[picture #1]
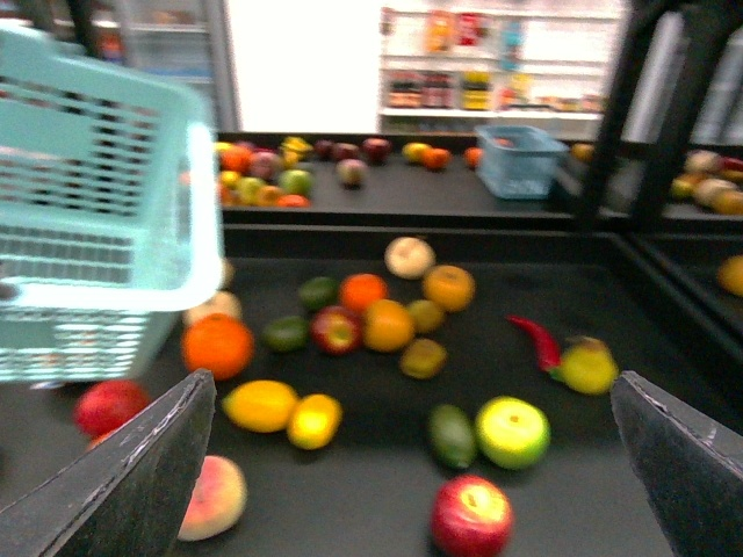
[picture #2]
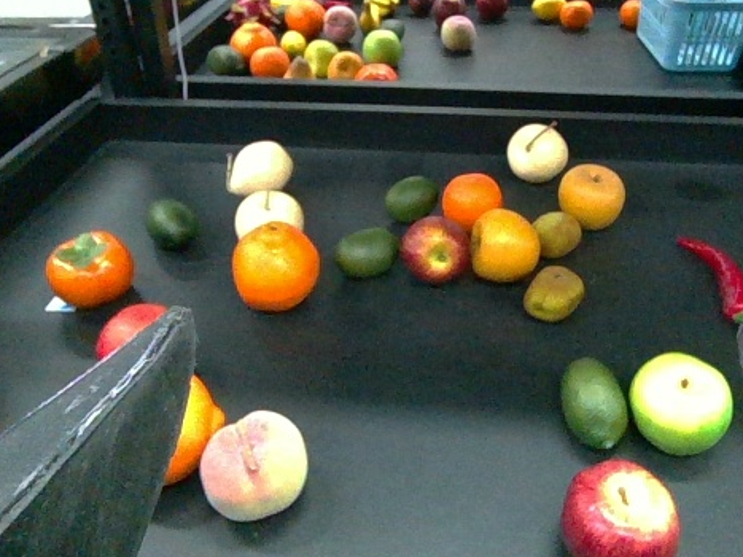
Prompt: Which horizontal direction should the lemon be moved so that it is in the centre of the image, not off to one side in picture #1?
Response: right

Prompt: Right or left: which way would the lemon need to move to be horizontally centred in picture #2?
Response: left

